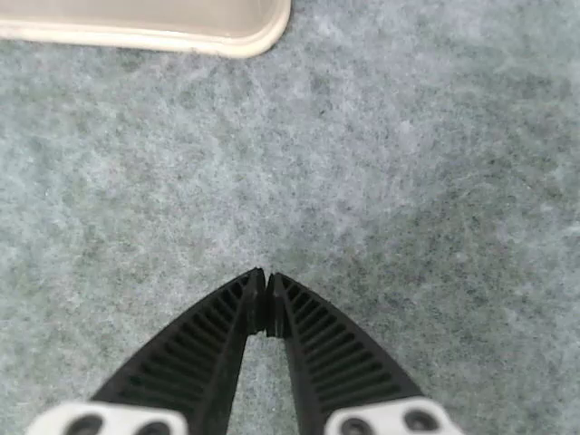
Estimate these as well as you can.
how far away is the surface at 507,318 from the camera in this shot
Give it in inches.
Somewhere near 5.6 inches.
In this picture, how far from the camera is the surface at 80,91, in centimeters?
15.2 centimeters.
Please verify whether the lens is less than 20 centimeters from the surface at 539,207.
Yep.
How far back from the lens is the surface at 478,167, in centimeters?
About 14.6 centimeters.
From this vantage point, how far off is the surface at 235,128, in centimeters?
Somewhere near 14.9 centimeters.
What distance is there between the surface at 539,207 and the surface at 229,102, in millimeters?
Close to 117 millimeters.
